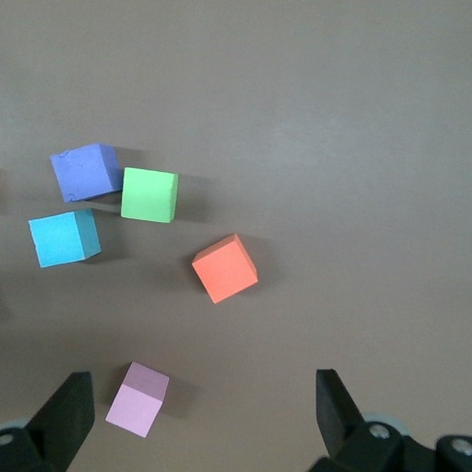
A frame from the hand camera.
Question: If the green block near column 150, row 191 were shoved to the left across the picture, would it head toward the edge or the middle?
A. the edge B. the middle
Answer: A.

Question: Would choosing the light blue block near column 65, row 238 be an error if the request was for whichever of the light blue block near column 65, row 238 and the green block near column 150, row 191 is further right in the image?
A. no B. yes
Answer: B.

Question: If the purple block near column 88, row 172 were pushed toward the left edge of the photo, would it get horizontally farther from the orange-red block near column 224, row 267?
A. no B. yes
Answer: B.

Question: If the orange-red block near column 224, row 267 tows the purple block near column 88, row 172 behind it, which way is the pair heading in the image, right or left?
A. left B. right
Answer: B.

